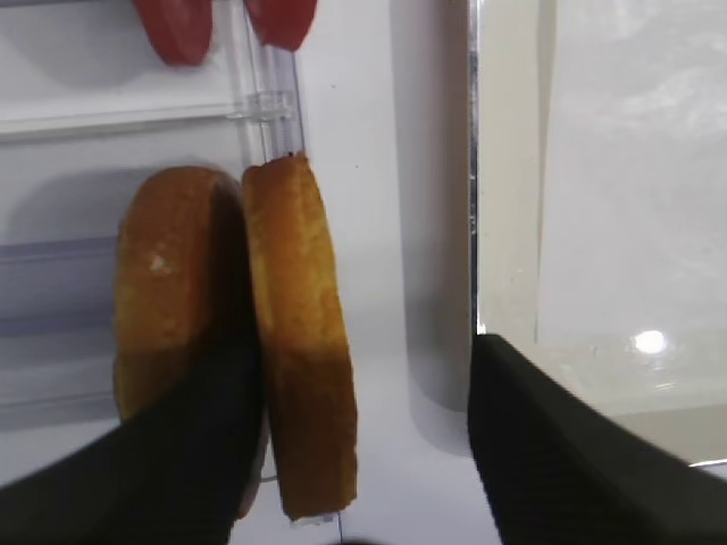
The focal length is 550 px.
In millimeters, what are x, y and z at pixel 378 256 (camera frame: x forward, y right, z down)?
(218, 6, 4)

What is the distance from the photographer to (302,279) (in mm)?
117

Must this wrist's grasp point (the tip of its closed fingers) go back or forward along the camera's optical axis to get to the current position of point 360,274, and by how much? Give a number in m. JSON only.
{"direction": "forward", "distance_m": 0.099}

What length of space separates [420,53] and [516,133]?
0.148ft

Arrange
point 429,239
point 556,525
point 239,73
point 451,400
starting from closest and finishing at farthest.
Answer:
point 556,525
point 239,73
point 429,239
point 451,400

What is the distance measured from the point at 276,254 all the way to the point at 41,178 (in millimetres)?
126

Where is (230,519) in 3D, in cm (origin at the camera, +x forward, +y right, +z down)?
(9.9, -2.4, 4.8)

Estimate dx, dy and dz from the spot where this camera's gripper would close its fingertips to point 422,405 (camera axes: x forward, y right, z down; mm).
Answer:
(122, 24, 41)

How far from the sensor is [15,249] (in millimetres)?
205

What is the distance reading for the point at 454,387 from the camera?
0.24m

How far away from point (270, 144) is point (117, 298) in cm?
9.6

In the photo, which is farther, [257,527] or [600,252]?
[257,527]

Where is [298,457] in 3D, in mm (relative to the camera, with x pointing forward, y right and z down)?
(118, -14, 44)

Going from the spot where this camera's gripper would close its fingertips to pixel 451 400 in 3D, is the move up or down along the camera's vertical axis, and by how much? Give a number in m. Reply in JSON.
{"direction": "down", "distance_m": 0.039}

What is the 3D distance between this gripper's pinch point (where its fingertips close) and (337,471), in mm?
22

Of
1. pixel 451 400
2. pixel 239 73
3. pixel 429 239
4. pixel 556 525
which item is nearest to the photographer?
pixel 556 525

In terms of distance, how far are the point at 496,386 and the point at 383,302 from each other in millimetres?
126

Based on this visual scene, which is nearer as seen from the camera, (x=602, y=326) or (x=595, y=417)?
(x=595, y=417)

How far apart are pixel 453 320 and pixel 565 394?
141 mm

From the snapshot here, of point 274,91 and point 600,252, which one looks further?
point 600,252

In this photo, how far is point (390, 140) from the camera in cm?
20.3

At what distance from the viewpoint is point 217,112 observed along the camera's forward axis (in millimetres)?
195

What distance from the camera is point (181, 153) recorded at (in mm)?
199

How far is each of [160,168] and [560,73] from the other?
146 millimetres

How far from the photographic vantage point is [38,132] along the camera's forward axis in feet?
0.63

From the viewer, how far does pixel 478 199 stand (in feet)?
0.69

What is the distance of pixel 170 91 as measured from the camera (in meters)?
0.19
